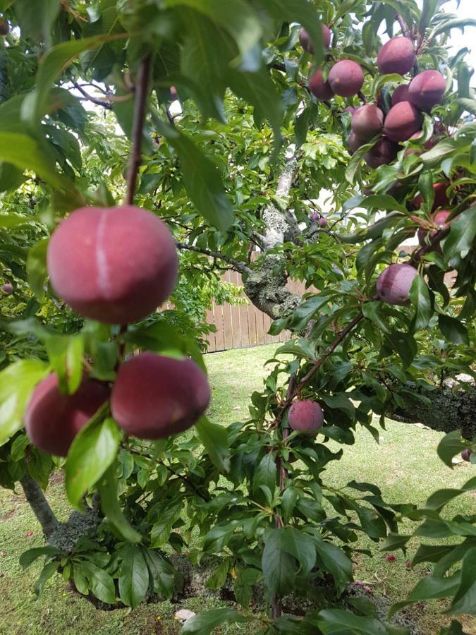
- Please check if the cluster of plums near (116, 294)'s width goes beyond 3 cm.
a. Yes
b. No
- a
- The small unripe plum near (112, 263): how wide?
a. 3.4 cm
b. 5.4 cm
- b
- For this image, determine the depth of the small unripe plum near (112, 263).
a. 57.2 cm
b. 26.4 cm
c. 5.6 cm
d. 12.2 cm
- b
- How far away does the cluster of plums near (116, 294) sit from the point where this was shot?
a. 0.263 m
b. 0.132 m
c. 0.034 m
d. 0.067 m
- a
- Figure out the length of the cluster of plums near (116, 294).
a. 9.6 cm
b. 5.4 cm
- a
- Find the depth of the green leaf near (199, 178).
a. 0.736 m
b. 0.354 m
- b
